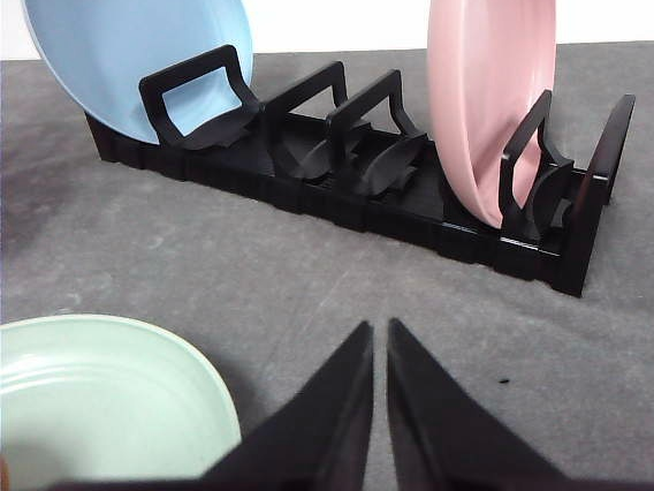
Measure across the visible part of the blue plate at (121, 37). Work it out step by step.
Actual size ≈ 18.9 cm
Opposite edges: (32, 40), (251, 40)
Apparent size = 251 - 32 = 219 px
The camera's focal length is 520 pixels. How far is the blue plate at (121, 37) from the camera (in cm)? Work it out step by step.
Depth = focal length * actual size / apparent size = 520 * 18.9 / 219 = 44.9 cm
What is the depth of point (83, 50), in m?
0.393
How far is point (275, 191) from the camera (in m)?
0.377
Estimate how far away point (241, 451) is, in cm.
7.3
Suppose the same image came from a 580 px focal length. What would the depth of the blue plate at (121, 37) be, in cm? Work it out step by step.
Depth = focal length * actual size / apparent size = 580 * 18.9 / 219 = 50.1 cm
